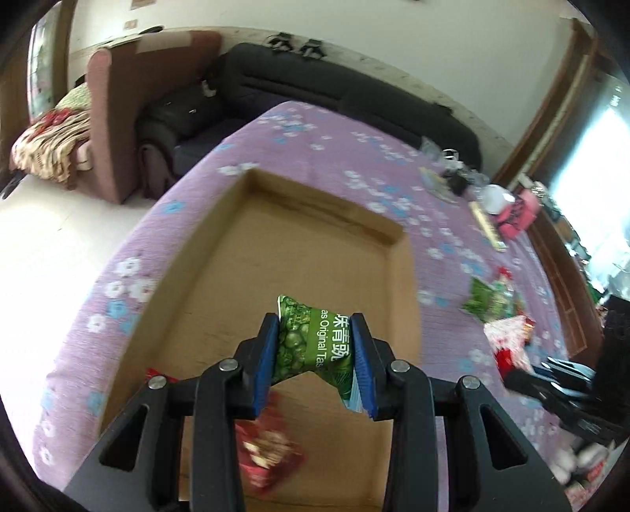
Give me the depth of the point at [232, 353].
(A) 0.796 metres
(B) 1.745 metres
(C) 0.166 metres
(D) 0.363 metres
(C)
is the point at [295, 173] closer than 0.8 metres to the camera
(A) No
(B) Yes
(B)
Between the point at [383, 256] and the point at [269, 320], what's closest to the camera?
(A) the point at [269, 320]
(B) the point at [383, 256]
(A)
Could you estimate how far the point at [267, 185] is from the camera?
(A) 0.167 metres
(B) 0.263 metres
(B)
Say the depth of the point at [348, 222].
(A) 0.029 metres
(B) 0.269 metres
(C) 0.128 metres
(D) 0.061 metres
(B)
